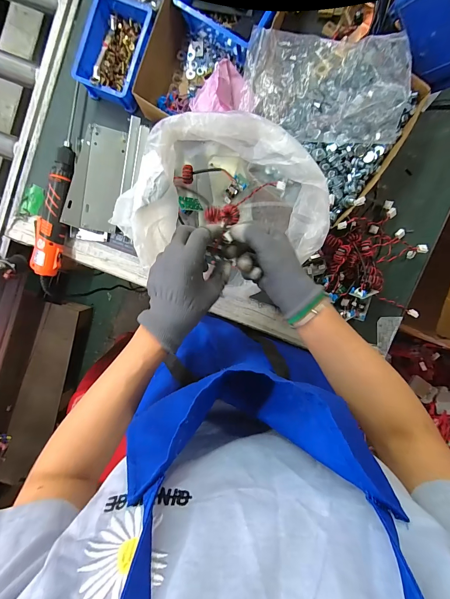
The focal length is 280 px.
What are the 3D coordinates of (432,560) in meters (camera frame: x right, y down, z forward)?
(0.107, 0.135, 0.147)

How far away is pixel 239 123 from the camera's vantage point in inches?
14.39

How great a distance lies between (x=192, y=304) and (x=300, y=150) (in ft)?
0.78

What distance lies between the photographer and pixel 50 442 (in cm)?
31.3

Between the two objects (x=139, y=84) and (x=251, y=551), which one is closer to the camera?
(x=251, y=551)

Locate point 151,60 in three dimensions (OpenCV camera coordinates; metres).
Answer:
(-0.121, -0.391, 0.466)

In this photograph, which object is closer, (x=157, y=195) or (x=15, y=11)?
(x=157, y=195)

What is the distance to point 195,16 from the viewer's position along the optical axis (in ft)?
1.55

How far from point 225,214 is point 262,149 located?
0.10m

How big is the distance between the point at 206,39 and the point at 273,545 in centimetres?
68.6

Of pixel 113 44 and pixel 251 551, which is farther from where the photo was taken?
pixel 113 44

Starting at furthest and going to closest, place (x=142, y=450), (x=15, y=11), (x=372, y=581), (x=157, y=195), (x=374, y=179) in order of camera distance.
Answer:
1. (x=15, y=11)
2. (x=374, y=179)
3. (x=157, y=195)
4. (x=142, y=450)
5. (x=372, y=581)

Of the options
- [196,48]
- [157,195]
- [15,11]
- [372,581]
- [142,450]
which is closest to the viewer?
[372,581]

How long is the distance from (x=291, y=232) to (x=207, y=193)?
0.16m

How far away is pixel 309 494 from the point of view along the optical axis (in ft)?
0.61

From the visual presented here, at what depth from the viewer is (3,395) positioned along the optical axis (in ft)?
4.12

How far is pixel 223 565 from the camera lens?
0.488ft

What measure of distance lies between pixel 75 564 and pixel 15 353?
135.5cm

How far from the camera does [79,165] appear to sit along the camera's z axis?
0.51 metres

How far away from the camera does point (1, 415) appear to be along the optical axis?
1.26 meters

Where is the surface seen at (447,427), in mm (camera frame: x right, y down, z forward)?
(732, 423, 937)

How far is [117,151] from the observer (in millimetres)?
525

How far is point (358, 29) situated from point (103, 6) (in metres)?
0.41
